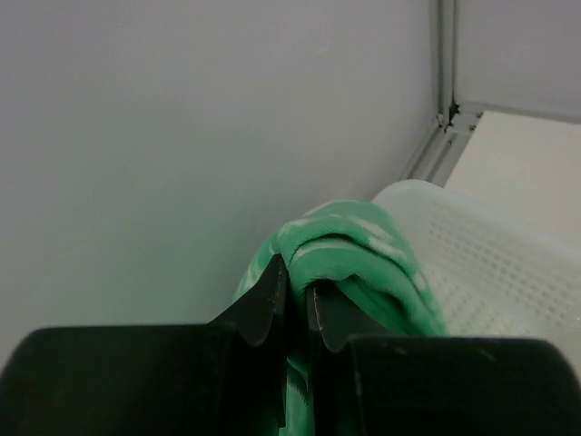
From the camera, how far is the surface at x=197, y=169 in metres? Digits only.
0.261
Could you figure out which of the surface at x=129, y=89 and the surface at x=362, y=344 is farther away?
surface at x=129, y=89
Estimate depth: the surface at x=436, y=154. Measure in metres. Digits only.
0.557
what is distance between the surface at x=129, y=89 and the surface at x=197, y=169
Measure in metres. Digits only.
0.074
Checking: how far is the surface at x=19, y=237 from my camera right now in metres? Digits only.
0.185
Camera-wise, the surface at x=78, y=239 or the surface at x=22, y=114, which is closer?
surface at x=22, y=114
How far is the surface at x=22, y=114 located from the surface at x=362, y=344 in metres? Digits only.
0.202
